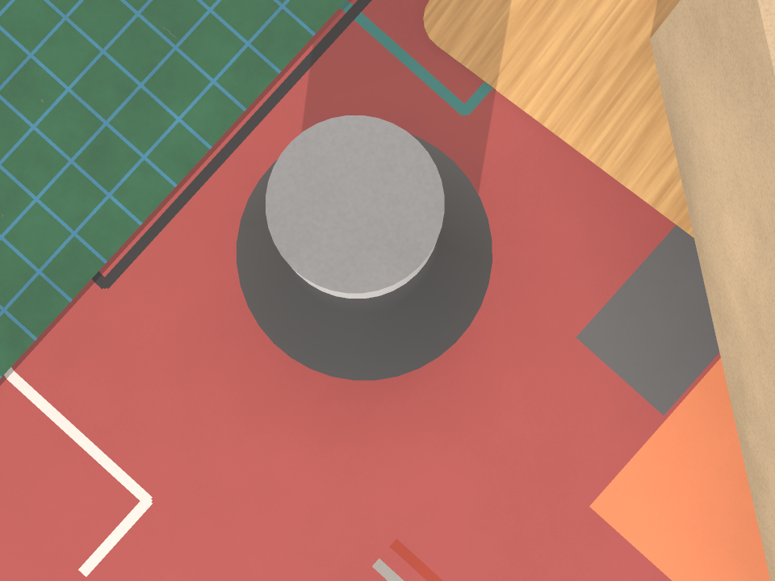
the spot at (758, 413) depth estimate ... 0.427m
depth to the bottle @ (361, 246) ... 0.231m
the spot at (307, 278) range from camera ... 0.231m
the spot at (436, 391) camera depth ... 0.460m
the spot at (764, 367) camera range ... 0.410m
